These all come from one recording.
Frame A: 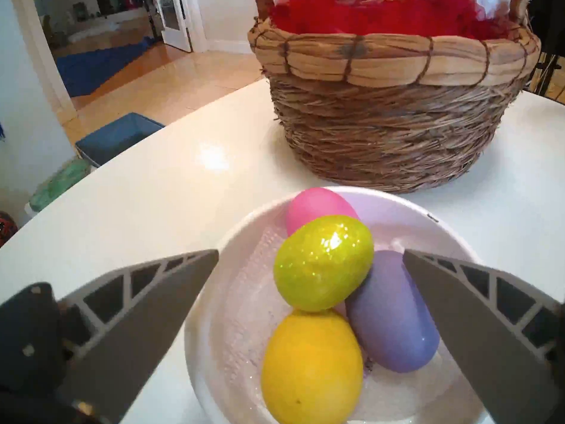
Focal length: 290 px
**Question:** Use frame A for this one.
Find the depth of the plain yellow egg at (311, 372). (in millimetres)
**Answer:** 96 mm

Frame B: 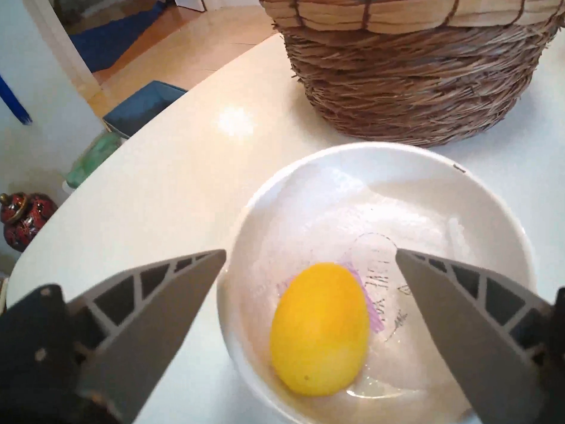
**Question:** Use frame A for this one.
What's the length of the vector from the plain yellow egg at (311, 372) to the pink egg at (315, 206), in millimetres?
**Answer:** 75 mm

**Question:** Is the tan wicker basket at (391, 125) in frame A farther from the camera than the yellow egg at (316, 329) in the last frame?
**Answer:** yep

